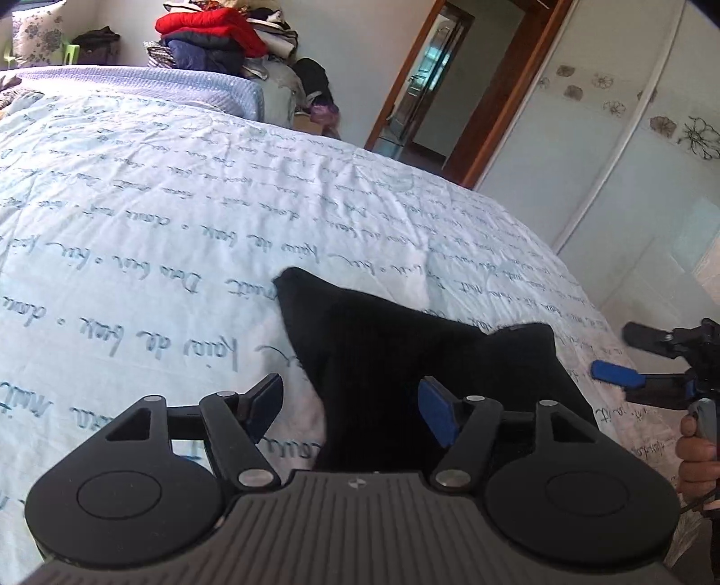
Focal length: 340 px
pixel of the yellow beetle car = not visible
dist the surface at (519, 238) to the surface at (240, 24) = 182.0 cm
range to the surface at (293, 60) = 188.8 cm
